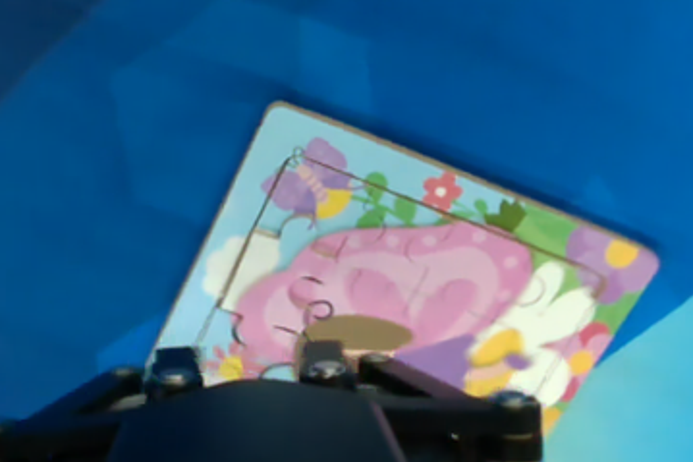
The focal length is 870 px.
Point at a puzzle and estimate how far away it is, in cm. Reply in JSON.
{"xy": [375, 252], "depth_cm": 29.6}
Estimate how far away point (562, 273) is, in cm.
30.3
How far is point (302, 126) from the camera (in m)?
0.28
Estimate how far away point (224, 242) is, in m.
0.29
